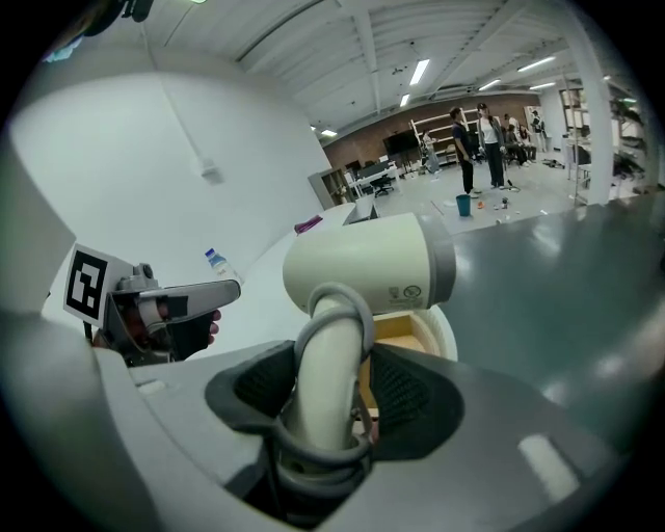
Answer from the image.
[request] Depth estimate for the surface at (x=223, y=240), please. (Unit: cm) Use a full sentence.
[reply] The estimated depth of the surface at (x=223, y=240) from the camera is 68.5 centimetres.
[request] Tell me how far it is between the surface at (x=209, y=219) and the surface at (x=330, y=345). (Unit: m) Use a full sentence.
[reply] The distance separating the surface at (x=209, y=219) and the surface at (x=330, y=345) is roughly 0.858 metres.
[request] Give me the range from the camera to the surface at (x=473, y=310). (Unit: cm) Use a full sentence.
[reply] The surface at (x=473, y=310) lies at roughly 78.8 centimetres from the camera.
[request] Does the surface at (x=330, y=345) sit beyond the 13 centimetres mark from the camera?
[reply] no
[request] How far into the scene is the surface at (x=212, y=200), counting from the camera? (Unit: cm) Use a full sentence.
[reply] The surface at (x=212, y=200) sits 64.7 centimetres from the camera.
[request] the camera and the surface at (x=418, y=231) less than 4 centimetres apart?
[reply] no
